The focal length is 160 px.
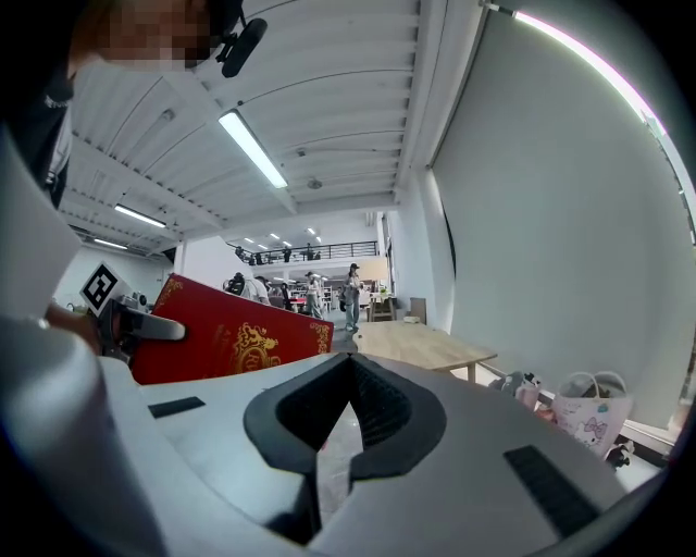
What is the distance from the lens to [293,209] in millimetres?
2883

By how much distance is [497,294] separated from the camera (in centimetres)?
92.3

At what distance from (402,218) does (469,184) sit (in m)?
1.528

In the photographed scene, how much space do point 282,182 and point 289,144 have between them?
481mm

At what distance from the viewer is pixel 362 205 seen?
284.7cm

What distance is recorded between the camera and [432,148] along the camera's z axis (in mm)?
1399

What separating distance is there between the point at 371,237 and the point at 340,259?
1.057 meters

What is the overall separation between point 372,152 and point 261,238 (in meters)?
3.907

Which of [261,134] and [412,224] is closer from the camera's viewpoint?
[261,134]

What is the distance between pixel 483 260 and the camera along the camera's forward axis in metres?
1.065

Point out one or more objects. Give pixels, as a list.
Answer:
- book [235,337]

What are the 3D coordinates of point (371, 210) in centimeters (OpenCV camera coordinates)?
(44.2, -118.3, 289.4)

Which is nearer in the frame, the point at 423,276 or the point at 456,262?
the point at 456,262

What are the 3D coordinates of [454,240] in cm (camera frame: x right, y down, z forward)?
(107.8, -34.3, 148.1)

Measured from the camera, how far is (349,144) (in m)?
1.712

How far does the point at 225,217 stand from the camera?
10.157ft

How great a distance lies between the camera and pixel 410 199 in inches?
81.59

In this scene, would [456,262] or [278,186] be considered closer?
[456,262]
